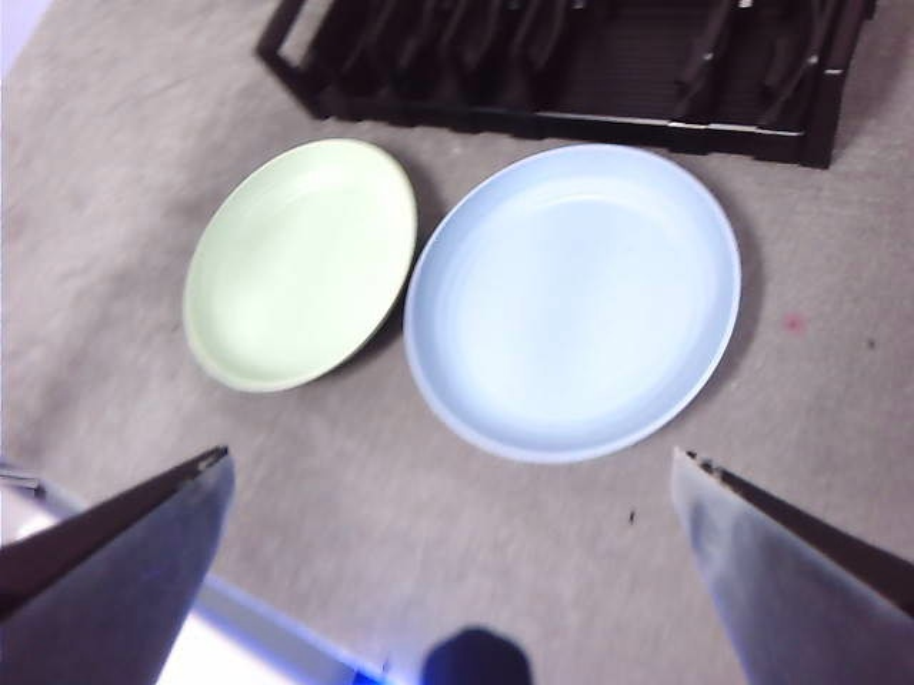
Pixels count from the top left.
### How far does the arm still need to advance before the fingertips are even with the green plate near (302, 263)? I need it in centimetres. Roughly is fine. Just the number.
38

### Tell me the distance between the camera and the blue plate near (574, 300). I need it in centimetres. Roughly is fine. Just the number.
40

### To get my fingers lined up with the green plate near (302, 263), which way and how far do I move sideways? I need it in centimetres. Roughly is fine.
left: 13

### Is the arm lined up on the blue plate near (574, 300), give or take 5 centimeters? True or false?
False.

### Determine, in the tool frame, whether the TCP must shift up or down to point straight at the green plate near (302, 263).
down

